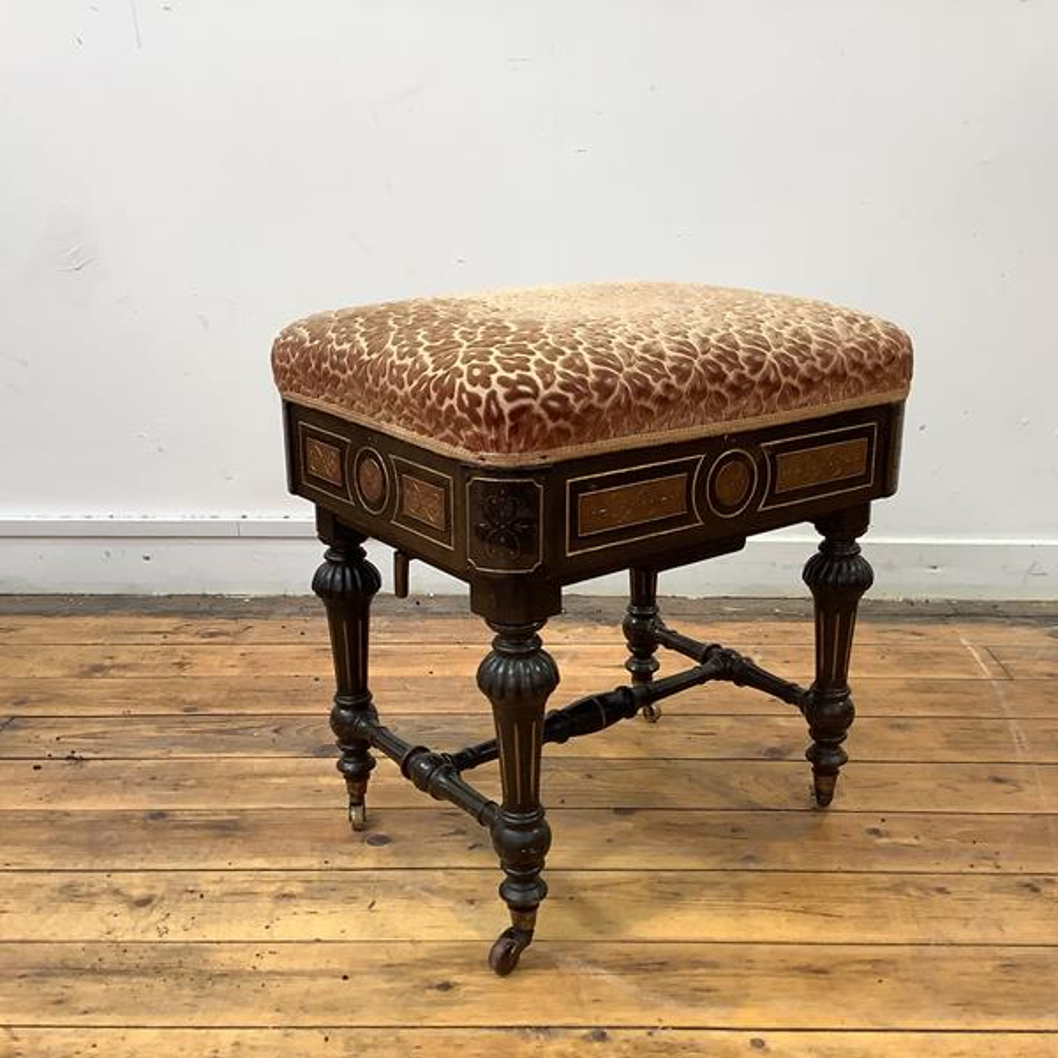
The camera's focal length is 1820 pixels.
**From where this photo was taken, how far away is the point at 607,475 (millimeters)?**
approx. 1558 mm

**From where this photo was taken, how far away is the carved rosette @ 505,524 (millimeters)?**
approx. 1520 mm

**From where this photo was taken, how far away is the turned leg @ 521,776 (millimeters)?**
approx. 1647 mm

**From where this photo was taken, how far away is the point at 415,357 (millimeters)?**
approx. 1571 mm

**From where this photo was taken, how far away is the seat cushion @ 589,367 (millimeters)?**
approx. 1523 mm

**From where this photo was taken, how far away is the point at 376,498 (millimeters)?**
approx. 1671 mm

